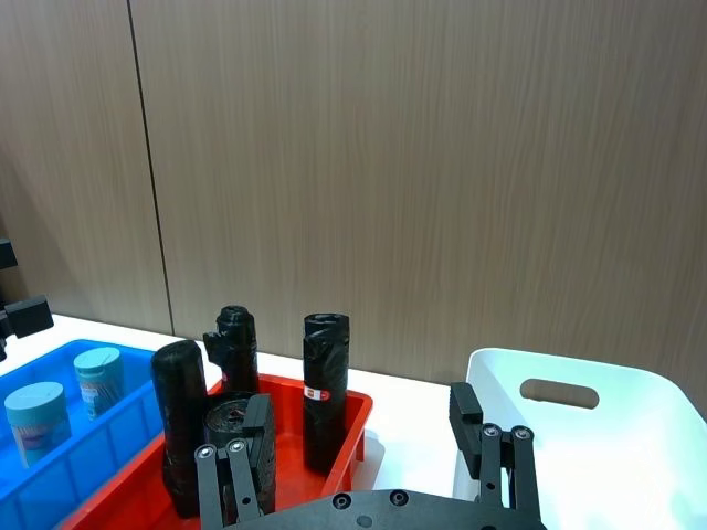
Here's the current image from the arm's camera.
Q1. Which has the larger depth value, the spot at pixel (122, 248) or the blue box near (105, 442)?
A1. The spot at pixel (122, 248)

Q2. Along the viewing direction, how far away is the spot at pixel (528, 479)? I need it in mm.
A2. Approximately 120 millimeters

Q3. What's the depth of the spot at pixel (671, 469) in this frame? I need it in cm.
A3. Approximately 39.5 centimeters

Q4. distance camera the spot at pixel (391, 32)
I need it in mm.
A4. Approximately 498 millimeters

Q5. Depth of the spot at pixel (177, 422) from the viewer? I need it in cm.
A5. Approximately 36.3 centimeters

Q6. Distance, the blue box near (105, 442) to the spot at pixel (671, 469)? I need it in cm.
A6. Approximately 53.8 centimeters

